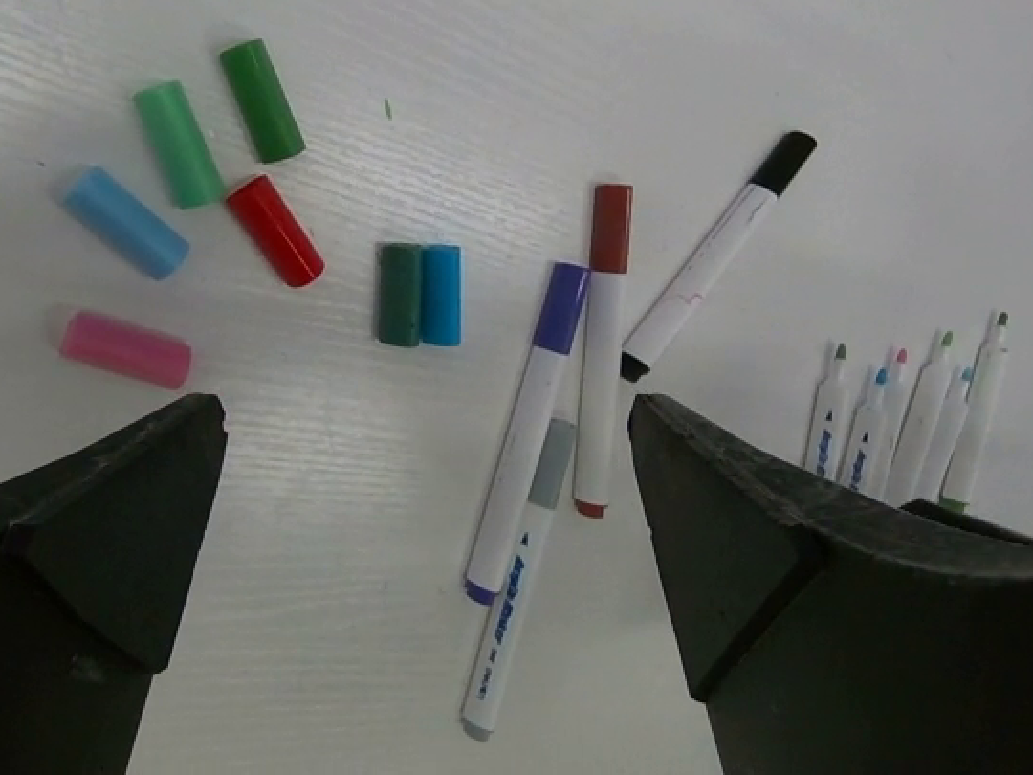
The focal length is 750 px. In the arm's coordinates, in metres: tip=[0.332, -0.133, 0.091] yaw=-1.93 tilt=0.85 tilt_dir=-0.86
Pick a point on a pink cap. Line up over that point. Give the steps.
Pink cap: at (115, 345)
Going straight down, the gripper lands at: (305, 342)
Error right in the picture ≈ -0.051 m
Error up in the picture ≈ 0.005 m
Picture right, in the arm's axes = (cos(yaw), sin(yaw)) = (cos(-1.93), sin(-1.93)) = (-0.352, -0.936)
Picture up, in the arm's axes = (-sin(yaw), cos(yaw)) = (0.936, -0.352)
Move = error right · picture right + error up · picture up = -0.051 · (-0.352, -0.936) + 0.005 · (0.936, -0.352) = (0.023, 0.046) m
Target = tip + move = (0.332, -0.133) + (0.023, 0.046) = (0.355, -0.087) m
Length of the move = √(0.023² + 0.046²) = 0.051 m
Already lined up (within 0.02 m)? 0.051 ≥ 0.02, so no
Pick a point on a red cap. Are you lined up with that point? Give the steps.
Red cap: at (255, 201)
Going straight down, the gripper lands at: (305, 342)
Error right in the picture ≈ -0.014 m
Error up in the picture ≈ 0.041 m
Picture right, in the arm's axes = (cos(yaw), sin(yaw)) = (cos(-1.93), sin(-1.93)) = (-0.352, -0.936)
Picture up, in the arm's axes = (-sin(yaw), cos(yaw)) = (0.936, -0.352)
Move = error right · picture right + error up · picture up = -0.014 · (-0.352, -0.936) + 0.041 · (0.936, -0.352) = (0.043, -0.001) m
Target = tip + move = (0.332, -0.133) + (0.043, -0.001) = (0.375, -0.134) m
Length of the move = √(0.043² + (-0.001)²) = 0.043 m
Lined up (within 0.02 m)? 0.043 ≥ 0.02, so no
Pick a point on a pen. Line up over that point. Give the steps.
Pen: at (748, 209)
Going straight down, the gripper lands at: (305, 342)
Error right in the picture ≈ 0.172 m
Error up in the picture ≈ 0.036 m
Picture right, in the arm's axes = (cos(yaw), sin(yaw)) = (cos(-1.93), sin(-1.93)) = (-0.352, -0.936)
Picture up, in the arm's axes = (-sin(yaw), cos(yaw)) = (0.936, -0.352)
Move = error right · picture right + error up · picture up = 0.172 · (-0.352, -0.936) + 0.036 · (0.936, -0.352) = (-0.027, -0.174) m
Target = tip + move = (0.332, -0.133) + (-0.027, -0.174) = (0.305, -0.307) m
Length of the move = √((-0.027)² + (-0.174)²) = 0.176 m
Already lined up (within 0.02 m)? 0.176 ≥ 0.02, so no
